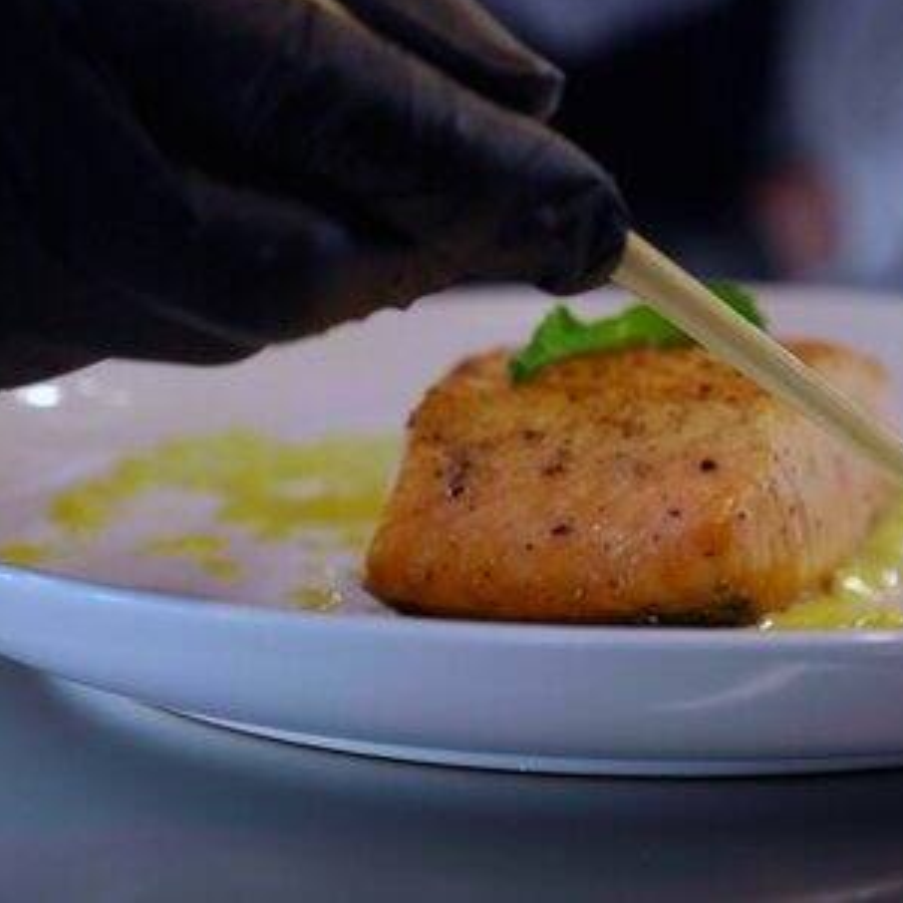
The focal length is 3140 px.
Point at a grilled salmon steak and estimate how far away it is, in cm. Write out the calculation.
Pixel: (620, 491)
Edge pixels: (381, 521), (877, 473)
Apparent size = sqrt((877 - 381)**2 + (521 - 473)**2) = 498 px
Actual size ~ 8.7 cm
Distance = focal length * actual size / apparent size = 3140 * 8.7 / 498 = 54.9 cm
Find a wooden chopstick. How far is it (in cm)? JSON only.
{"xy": [829, 408], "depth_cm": 48.1}
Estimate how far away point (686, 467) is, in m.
0.549
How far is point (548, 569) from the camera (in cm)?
54.1
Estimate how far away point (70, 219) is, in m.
0.424
